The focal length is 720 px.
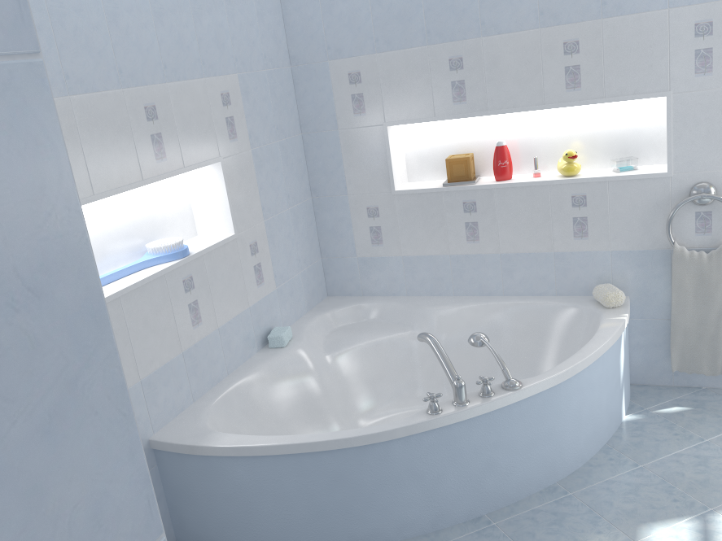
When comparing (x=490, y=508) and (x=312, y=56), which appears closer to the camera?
(x=490, y=508)

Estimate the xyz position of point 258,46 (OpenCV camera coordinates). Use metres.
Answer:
(-0.47, -1.03, 3.35)

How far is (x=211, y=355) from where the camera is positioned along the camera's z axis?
2967 millimetres

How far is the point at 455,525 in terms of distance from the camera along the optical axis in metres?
2.60

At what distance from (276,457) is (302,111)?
6.19 feet

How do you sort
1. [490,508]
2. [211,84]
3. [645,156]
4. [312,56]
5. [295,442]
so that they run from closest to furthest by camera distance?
1. [295,442]
2. [490,508]
3. [211,84]
4. [645,156]
5. [312,56]

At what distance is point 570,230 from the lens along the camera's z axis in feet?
11.0

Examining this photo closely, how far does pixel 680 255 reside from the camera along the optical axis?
313cm

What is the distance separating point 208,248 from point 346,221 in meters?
1.00

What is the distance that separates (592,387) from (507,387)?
0.47m

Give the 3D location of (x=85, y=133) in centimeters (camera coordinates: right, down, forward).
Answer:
(-90, -45, 236)

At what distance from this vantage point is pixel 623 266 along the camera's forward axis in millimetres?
3296

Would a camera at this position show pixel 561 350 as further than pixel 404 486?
Yes

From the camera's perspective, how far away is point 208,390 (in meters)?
2.95

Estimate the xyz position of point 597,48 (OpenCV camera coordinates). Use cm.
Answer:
(99, -93, 306)

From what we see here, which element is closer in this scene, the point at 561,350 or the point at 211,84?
the point at 211,84

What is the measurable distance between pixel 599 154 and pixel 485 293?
2.76ft

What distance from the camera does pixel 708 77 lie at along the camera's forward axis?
2943mm

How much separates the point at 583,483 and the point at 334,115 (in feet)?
6.75

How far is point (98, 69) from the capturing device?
95.4 inches

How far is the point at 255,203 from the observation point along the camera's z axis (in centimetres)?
330

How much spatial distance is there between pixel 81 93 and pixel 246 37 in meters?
1.09

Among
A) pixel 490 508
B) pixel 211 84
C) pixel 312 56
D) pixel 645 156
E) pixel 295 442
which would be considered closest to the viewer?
pixel 295 442
